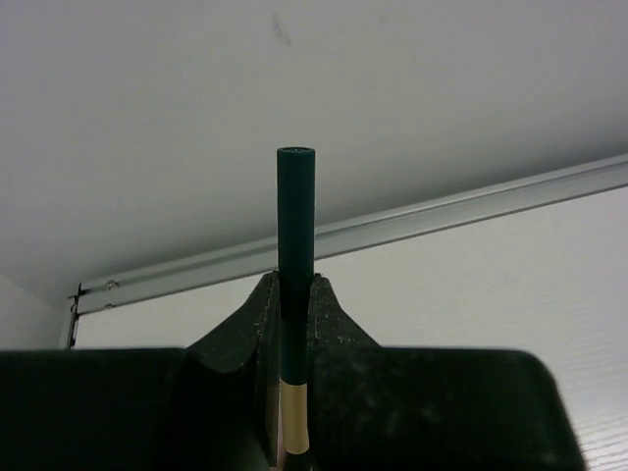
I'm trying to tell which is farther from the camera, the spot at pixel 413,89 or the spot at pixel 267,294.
The spot at pixel 413,89 is deeper.
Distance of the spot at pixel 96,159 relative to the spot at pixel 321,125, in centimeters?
Best guess: 20.2 cm.
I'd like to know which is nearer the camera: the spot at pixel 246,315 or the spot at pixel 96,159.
The spot at pixel 246,315 is nearer.
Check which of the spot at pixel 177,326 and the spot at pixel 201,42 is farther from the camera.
The spot at pixel 177,326, it's more distant.
